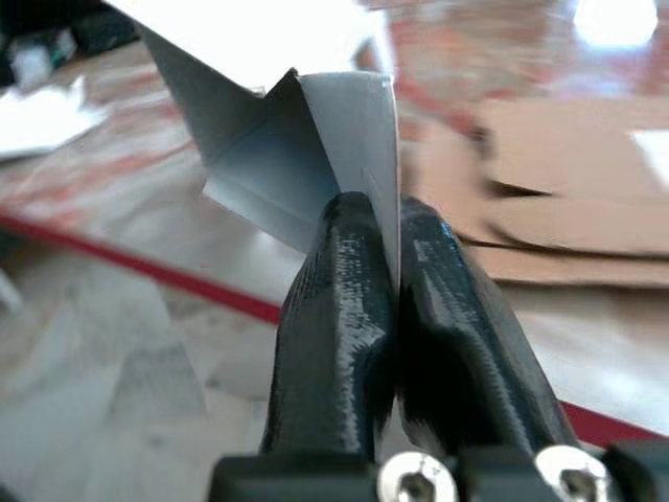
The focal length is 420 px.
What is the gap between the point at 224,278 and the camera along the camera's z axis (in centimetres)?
22.0

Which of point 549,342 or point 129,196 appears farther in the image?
point 129,196

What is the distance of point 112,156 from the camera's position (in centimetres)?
37.9

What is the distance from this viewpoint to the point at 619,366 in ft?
0.47

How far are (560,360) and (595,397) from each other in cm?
1.5

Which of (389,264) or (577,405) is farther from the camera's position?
(577,405)

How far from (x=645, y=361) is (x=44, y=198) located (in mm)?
380

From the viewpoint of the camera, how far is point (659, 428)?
126 millimetres

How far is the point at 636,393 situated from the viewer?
0.13 metres

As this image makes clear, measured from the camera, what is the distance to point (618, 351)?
0.15 m

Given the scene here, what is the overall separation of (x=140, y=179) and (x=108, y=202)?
0.04m

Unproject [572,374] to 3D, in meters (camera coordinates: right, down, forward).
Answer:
(0.082, 0.043, 0.142)

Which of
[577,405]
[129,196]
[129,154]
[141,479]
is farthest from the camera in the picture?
[141,479]

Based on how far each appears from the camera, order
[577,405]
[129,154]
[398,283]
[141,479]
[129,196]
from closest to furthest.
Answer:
[398,283] < [577,405] < [129,196] < [129,154] < [141,479]

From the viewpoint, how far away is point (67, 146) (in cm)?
41.0

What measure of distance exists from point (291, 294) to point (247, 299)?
0.467 feet

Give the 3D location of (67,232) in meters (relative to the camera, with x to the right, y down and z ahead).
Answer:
(-0.172, -0.010, 0.278)

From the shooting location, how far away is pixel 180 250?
0.25 meters

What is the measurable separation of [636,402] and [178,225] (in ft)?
0.81

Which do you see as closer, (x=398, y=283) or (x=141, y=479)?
(x=398, y=283)

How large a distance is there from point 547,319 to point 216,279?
15.5 cm

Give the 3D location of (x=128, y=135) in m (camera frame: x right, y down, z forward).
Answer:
(-0.202, -0.113, 0.424)

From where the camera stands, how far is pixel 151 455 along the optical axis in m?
0.88
